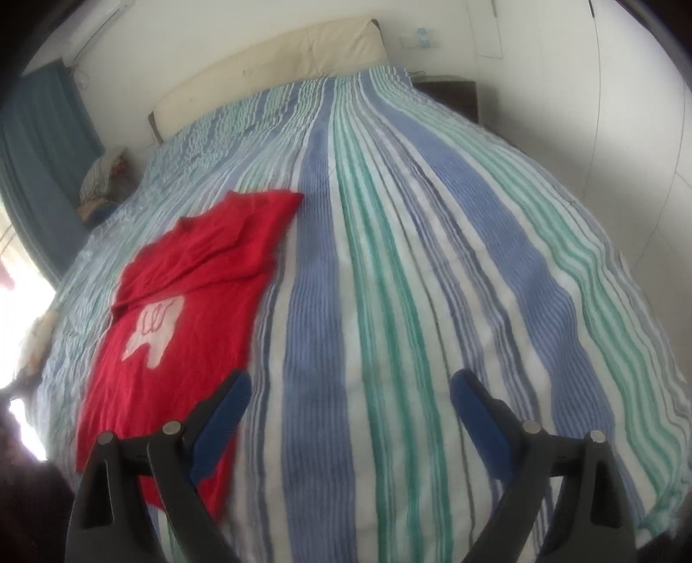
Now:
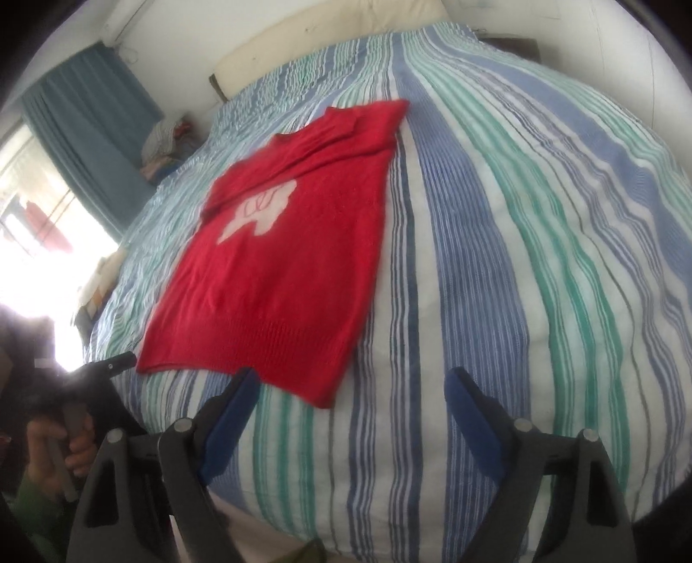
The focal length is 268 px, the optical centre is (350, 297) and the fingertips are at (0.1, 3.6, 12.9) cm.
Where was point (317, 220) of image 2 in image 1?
[191, 370]
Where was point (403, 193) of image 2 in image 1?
[263, 353]
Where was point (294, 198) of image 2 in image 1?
[178, 326]
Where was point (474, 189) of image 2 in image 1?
[333, 355]
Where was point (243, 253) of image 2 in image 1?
[139, 387]
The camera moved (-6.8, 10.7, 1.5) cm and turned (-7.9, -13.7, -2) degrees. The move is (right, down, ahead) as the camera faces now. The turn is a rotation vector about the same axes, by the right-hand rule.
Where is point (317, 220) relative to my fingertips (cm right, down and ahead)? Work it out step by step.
Match in image 1: (191, 370)
Lens distortion: too large to triangulate
Depth by eye ≈ 24.6 cm
Right of the camera ≈ -3.2 cm
Down from the camera ≈ -7.3 cm
From the fingertips = (right, down, depth) - fingertips = (-3.2, -7.3, 24.6) - (0.1, 3.6, 12.9) = (-3.3, -10.9, 11.7) cm
Is that point where the fingertips would close? no
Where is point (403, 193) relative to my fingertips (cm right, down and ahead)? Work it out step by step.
Match in image 1: (263, 353)
Lens distortion: too large to triangulate
Depth by eye ≈ 22.7 cm
Right of the camera ≈ 4.8 cm
Down from the camera ≈ -9.4 cm
From the fingertips = (right, down, depth) - fingertips = (4.8, -9.4, 22.7) - (0.1, 3.6, 12.9) = (4.7, -13.0, 9.8) cm
Is that point where the fingertips would close? no
